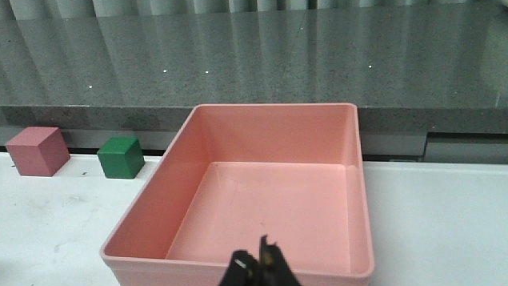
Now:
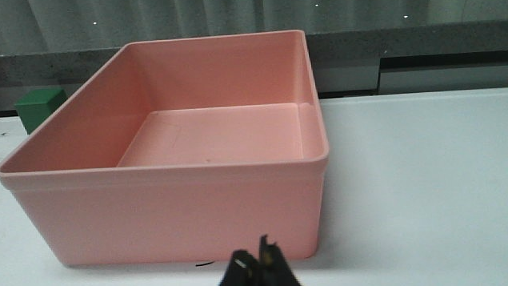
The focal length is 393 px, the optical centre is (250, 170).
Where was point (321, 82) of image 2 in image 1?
[368, 145]
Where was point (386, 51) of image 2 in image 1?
[433, 127]
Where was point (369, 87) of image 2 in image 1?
[415, 154]
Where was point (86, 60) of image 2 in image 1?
[159, 115]
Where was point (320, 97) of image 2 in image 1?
[365, 160]
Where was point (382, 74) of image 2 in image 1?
[429, 143]
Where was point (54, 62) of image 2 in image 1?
[131, 115]
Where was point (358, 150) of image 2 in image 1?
[400, 226]
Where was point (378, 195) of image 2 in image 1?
[415, 280]
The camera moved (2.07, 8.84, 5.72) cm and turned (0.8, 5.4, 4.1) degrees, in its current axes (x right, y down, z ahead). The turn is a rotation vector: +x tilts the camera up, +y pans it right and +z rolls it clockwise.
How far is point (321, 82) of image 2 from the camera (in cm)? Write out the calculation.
Same point in image 1: (368, 145)
Lens distortion: small
Without the rotation = (368, 145) rotated by (-0.8, -5.4, -4.1) degrees = (327, 144)
Disparity in y = 144 - 82 = 62 px
Pixels from centre = 144 - 170 = -26 px
Depth = (focal length * move down - pixels from centre * move ahead) / disparity = (393 * 8.84 - (-26) * 5.72) / 62 = (3474.12 - (-148.72)) / 62 = 3622.84 / 62 = 58.4 cm
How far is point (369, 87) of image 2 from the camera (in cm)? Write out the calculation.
Same point in image 1: (415, 154)
Lens distortion: small
Without the rotation = (415, 154) rotated by (-0.8, -5.4, -4.1) degrees = (372, 150)
Disparity in y = 150 - 87 = 63 px
Pixels from centre = 150 - 170 = -20 px
Depth = (focal length * move down - pixels from centre * move ahead) / disparity = (393 * 8.84 - (-20) * 5.72) / 63 = (3474.12 - (-114.4)) / 63 = 3588.52 / 63 = 57.0 cm
